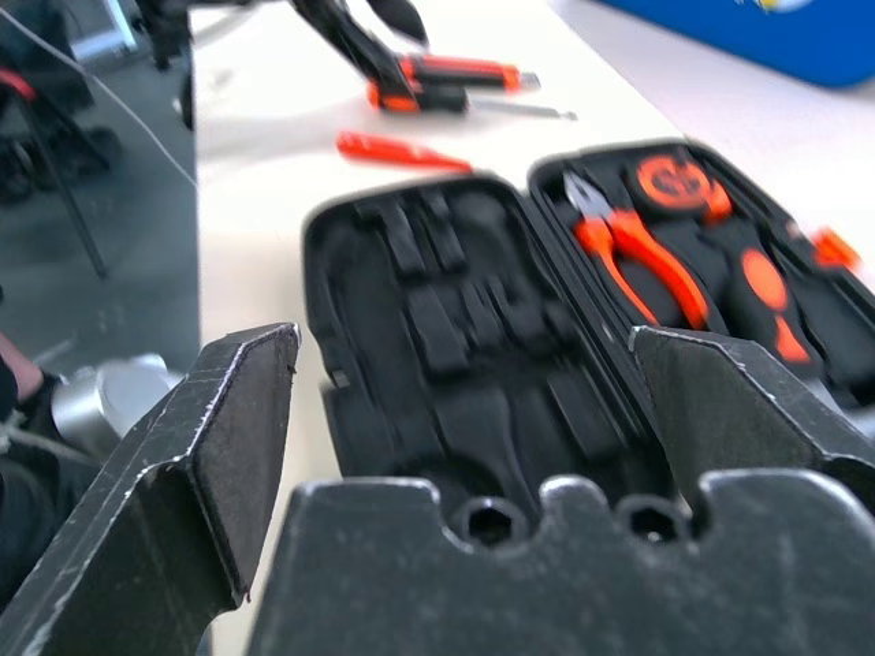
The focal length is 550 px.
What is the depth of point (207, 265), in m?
0.354
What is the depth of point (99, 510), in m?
0.055
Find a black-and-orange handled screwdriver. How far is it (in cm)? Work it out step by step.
Pixel: (758, 304)
Edges: (726, 322), (789, 291)
Span in the image = sqrt((789 - 726)**2 + (322 - 291)**2) = 70 px
Actual span ~ 3.8 cm
Distance from the camera = focal length * actual span / span in the image = 550 * 3.8 / 70 = 29.9 cm
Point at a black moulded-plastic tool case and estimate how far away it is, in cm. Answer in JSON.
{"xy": [469, 328], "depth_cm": 28.4}
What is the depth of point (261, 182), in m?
0.411
